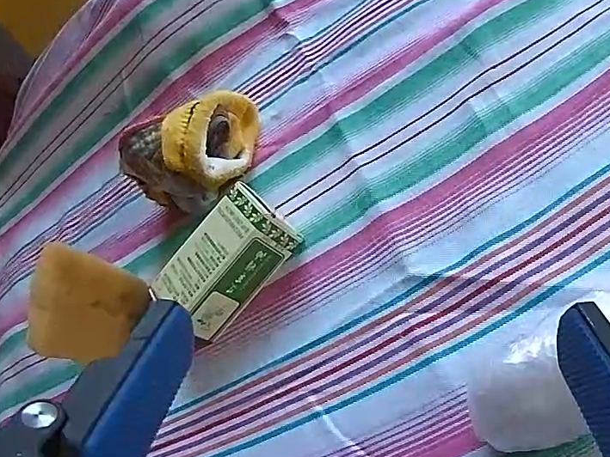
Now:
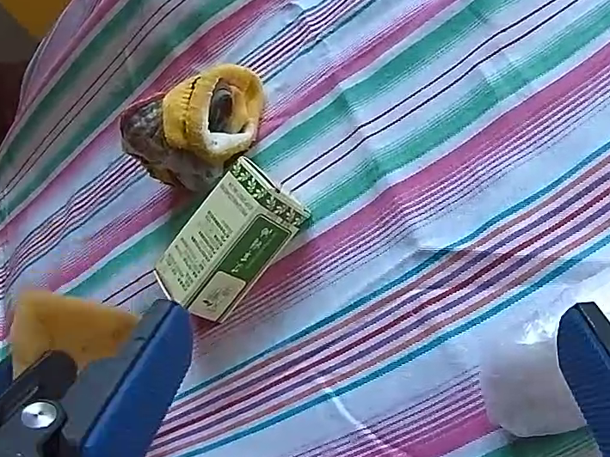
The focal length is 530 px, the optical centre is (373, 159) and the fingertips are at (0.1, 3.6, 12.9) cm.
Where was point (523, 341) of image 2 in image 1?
[509, 360]
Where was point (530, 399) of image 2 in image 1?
[515, 416]
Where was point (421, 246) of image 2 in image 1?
[410, 272]
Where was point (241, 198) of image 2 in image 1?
[237, 221]
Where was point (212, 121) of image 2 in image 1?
[210, 146]
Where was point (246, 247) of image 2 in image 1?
[240, 269]
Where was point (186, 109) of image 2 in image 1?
[184, 133]
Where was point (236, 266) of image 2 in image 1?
[230, 287]
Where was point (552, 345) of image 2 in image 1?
[539, 360]
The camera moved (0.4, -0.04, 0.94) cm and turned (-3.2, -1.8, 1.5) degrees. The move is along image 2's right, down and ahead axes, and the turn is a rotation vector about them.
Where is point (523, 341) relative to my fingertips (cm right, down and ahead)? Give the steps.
In image 1: (509, 360)
Lens distortion: too large to triangulate
Depth ≈ 13.6 cm
Right of the camera ≈ 4.1 cm
Down from the camera ≈ 5.0 cm
From the fingertips = (right, down, depth) - fingertips = (4.1, 5.0, 13.6) - (0.1, 3.6, 12.9) = (4.0, 1.4, 0.7) cm
Is that point where the fingertips would close? maybe
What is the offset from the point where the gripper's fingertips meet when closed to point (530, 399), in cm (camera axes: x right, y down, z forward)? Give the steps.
In image 1: (515, 416)
Lens distortion: too large to triangulate
Depth ≈ 13.2 cm
Right of the camera ≈ 4.4 cm
Down from the camera ≈ 6.7 cm
From the fingertips = (right, down, depth) - fingertips = (4.4, 6.7, 13.2) - (0.1, 3.6, 12.9) = (4.3, 3.1, 0.3) cm
Is that point where the fingertips would close? no
